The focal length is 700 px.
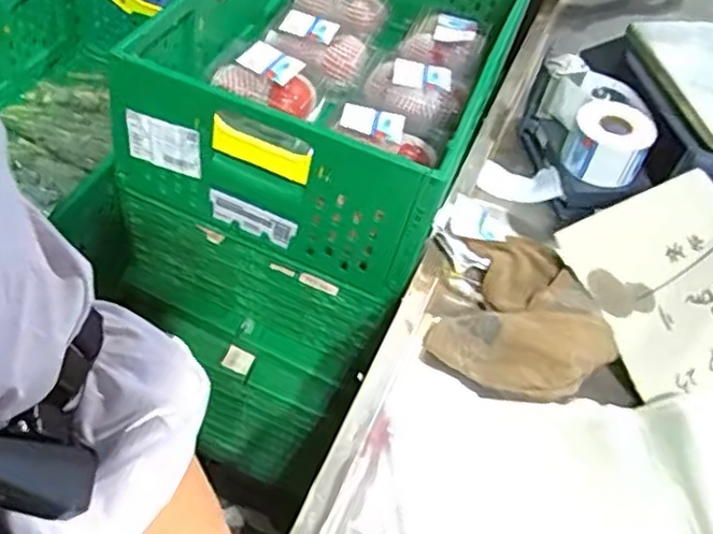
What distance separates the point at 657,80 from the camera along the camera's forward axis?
91.8 cm

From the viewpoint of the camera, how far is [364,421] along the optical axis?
0.679 meters

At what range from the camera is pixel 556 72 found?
955 millimetres

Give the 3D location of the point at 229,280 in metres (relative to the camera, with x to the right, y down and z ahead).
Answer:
(-0.172, 0.019, 0.921)

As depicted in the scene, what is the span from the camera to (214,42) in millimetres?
980

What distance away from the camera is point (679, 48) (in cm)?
93.7

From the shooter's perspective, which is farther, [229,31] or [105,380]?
[229,31]

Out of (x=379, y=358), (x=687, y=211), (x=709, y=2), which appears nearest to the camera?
(x=379, y=358)

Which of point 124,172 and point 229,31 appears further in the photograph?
point 229,31

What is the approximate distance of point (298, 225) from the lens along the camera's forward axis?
2.612ft

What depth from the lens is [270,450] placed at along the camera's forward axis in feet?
3.547

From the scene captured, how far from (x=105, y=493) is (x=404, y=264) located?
476 mm

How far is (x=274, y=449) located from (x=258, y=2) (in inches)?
27.19

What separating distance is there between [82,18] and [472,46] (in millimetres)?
698

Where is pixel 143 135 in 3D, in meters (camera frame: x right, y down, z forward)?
(-0.248, -0.152, 0.774)

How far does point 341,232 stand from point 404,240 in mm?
73

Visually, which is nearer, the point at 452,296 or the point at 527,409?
the point at 527,409

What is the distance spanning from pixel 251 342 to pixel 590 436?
446 mm

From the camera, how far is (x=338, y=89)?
1.005m

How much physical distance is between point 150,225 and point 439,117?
0.418 m

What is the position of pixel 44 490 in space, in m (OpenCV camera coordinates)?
(-0.147, 0.105, 0.318)

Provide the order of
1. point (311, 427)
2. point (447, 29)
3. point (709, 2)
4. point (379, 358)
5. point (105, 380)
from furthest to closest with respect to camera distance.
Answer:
point (709, 2) → point (447, 29) → point (311, 427) → point (379, 358) → point (105, 380)

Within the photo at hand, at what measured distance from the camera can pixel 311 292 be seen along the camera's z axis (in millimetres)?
875
